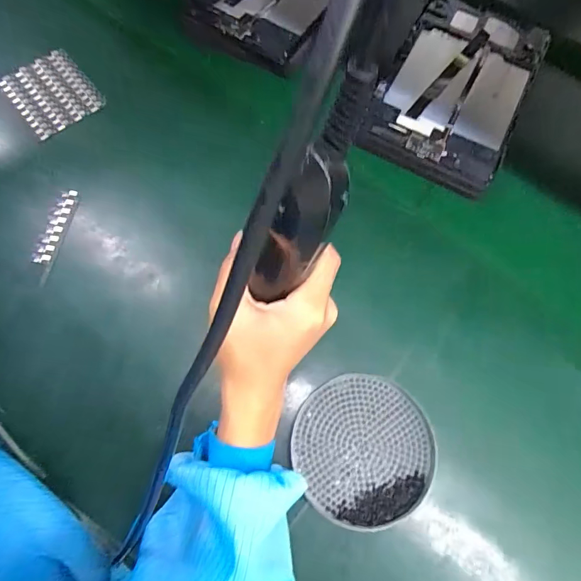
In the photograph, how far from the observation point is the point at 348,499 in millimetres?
318

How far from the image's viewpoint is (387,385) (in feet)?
1.125

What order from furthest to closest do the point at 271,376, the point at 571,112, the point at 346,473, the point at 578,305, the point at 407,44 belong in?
1. the point at 571,112
2. the point at 407,44
3. the point at 578,305
4. the point at 346,473
5. the point at 271,376

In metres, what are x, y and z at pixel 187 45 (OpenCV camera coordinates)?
(-0.121, -0.288, 0.466)

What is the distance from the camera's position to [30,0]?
501 mm

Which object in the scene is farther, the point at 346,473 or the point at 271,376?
the point at 346,473

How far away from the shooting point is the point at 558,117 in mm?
540

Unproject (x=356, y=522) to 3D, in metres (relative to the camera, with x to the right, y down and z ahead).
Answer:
(0.051, 0.179, 0.311)

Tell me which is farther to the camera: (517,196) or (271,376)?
(517,196)

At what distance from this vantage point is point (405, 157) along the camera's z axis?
40.8 centimetres

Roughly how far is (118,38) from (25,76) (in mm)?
131

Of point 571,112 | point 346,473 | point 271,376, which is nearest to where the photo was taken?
point 271,376

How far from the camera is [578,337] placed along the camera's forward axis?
1.322 feet

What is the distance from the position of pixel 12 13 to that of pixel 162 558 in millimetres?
651

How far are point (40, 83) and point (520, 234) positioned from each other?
20.72 inches

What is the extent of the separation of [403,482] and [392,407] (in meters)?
0.057

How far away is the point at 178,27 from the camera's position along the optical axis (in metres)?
0.460

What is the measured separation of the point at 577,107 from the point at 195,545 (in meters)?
0.650

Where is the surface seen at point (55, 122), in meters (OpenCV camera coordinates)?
(-0.244, -0.175, 0.409)

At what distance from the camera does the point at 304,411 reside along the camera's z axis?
336 mm

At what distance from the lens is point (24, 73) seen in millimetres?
420

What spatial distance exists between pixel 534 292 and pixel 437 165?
0.162 metres

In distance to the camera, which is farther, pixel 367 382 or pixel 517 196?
pixel 517 196
